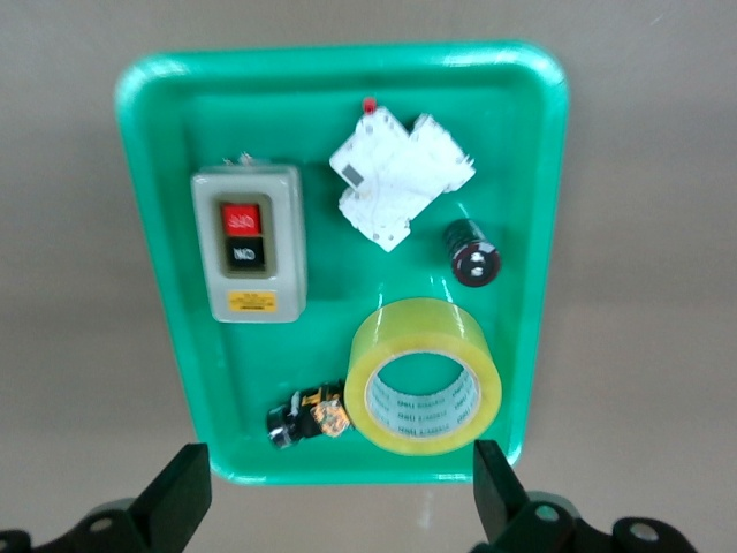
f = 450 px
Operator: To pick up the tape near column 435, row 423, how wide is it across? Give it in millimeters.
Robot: Around 103 mm
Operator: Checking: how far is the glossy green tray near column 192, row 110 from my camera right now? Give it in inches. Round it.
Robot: Around 11 in
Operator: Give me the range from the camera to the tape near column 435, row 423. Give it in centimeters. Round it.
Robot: Around 34 cm
